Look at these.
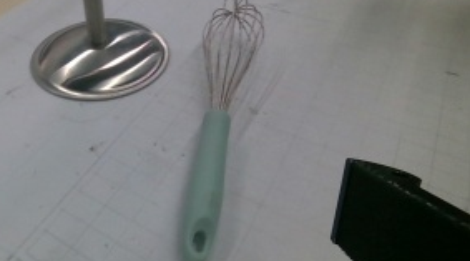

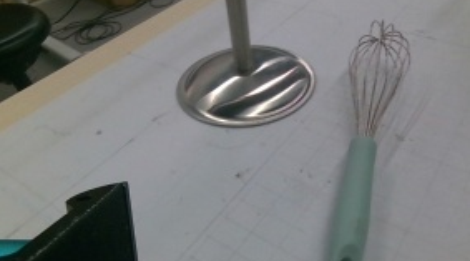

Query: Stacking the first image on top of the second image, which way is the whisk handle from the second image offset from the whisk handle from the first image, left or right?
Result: Right.
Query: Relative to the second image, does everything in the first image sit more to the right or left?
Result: Left.
